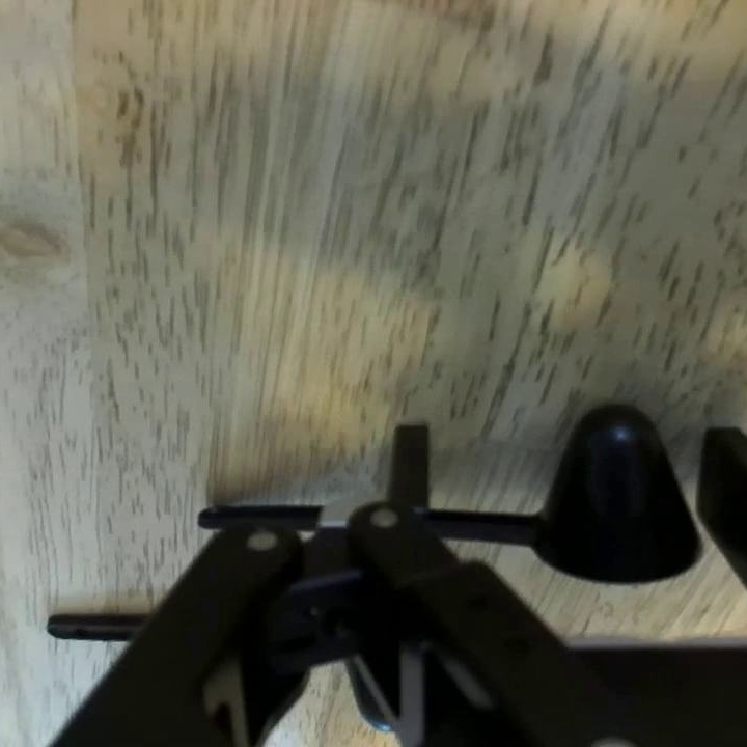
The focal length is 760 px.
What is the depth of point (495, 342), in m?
0.152
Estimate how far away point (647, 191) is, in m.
0.133
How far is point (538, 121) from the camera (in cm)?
12.6
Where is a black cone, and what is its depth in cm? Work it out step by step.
Pixel: (616, 532)
Edge pixels: (599, 581), (658, 435)
Span in the image = sqrt((658 - 599)**2 + (581 - 435)**2) = 157 px
Real span ~ 3.3 cm
Distance from the camera = focal length * real span / span in the image = 760 * 3.3 / 157 = 16.0 cm
